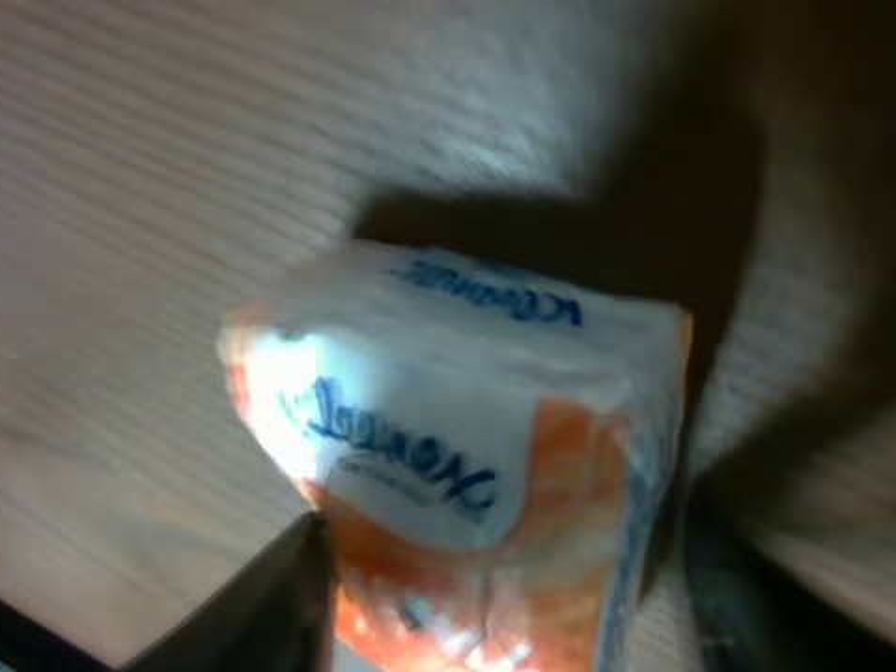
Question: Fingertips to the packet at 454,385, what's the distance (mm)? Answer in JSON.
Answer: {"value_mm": 43}

